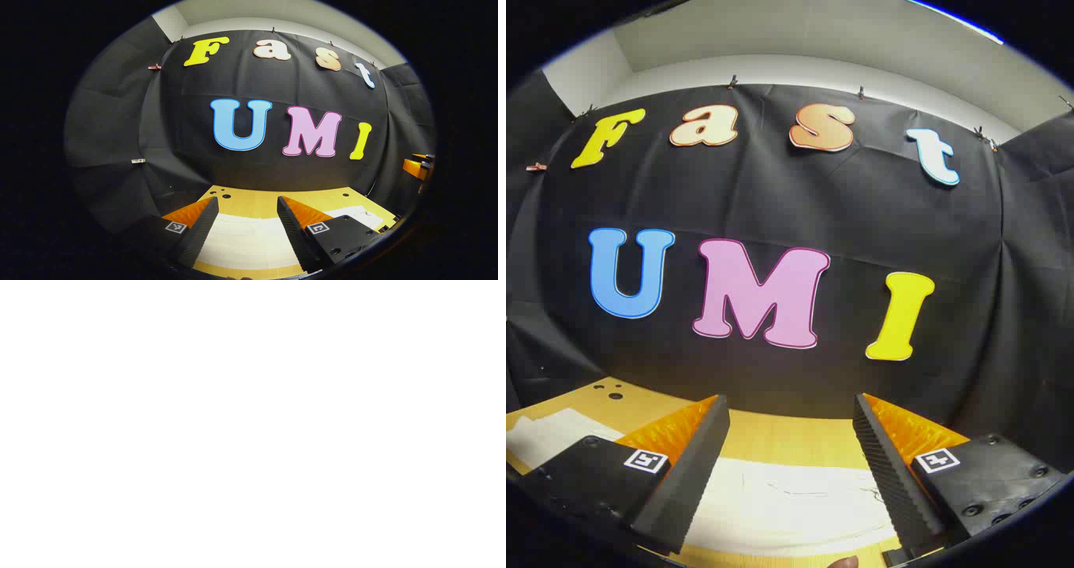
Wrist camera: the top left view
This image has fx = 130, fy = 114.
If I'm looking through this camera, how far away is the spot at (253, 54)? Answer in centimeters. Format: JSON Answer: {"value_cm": 56.7}
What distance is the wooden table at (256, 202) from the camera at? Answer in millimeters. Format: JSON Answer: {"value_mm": 658}
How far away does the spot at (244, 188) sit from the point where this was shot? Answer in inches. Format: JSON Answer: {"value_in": 31.3}
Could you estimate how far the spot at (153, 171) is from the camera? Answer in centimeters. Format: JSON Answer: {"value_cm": 64.8}
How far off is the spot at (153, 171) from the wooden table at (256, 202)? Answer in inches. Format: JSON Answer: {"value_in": 28.3}
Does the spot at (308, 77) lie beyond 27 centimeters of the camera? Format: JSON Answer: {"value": true}
